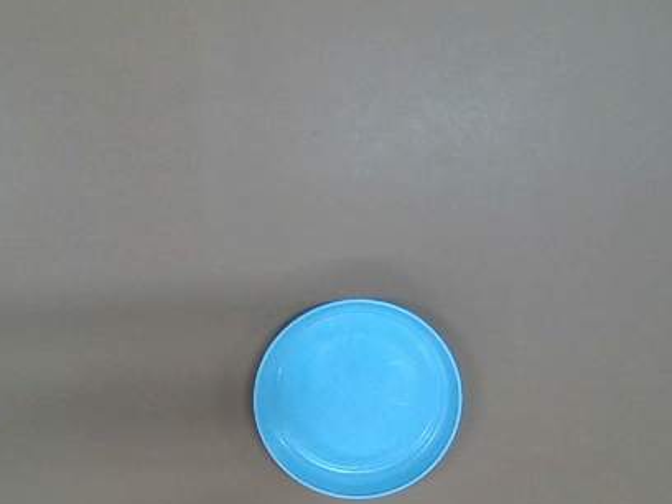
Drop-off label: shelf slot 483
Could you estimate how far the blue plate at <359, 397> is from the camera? about 61.5cm
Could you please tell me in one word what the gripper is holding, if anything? Nothing
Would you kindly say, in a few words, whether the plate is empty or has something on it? It is empty
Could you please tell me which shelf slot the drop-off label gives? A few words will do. Shelf slot 483
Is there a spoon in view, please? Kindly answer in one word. No
